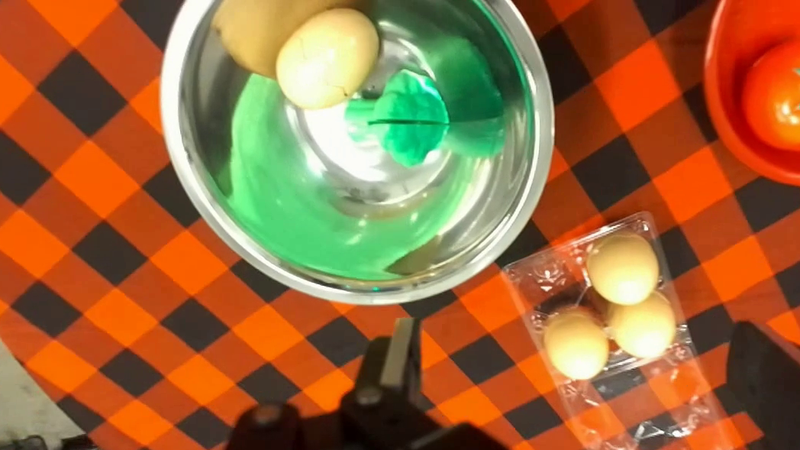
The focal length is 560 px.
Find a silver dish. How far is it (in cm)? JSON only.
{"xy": [343, 289], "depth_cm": 33.7}
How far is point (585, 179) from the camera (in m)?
0.38
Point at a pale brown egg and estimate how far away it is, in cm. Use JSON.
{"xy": [330, 56], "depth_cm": 30.2}
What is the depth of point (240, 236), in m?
0.32
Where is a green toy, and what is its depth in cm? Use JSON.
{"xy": [411, 118], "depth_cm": 31.4}
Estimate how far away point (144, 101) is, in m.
0.35
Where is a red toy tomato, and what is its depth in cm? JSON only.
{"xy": [791, 95], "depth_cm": 30.4}
